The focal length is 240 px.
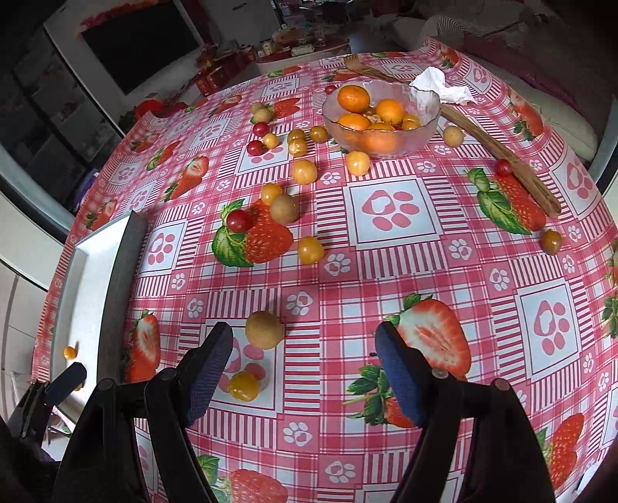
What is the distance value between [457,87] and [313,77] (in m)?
0.293

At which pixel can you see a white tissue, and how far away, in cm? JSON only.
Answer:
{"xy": [440, 87], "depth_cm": 20.8}

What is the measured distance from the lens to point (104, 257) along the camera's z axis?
0.283m

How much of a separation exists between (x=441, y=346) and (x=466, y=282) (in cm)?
5.0

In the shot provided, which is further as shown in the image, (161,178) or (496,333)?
(161,178)

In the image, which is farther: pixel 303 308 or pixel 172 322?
pixel 172 322

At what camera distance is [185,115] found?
48.1 cm

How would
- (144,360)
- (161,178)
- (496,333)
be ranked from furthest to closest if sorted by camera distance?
(161,178)
(144,360)
(496,333)

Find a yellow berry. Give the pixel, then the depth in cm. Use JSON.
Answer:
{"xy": [243, 386], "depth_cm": 13.8}

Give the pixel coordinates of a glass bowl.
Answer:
(425, 112)

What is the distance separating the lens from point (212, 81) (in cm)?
214.6

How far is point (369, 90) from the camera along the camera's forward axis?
0.219 meters

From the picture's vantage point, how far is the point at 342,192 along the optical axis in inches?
8.18

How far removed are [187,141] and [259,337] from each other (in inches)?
16.34

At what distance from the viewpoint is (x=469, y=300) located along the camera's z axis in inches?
5.34

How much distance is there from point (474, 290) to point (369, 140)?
0.482ft

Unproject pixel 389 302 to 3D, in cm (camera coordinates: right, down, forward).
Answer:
(6.0, 2.6, 15.4)

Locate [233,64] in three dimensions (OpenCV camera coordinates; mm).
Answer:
(-973, -2813, 2369)

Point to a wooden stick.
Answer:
[498, 153]

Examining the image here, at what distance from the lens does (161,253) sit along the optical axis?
0.244m

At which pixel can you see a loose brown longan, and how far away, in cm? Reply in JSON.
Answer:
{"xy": [265, 330], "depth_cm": 14.8}

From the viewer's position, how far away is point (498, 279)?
0.438ft
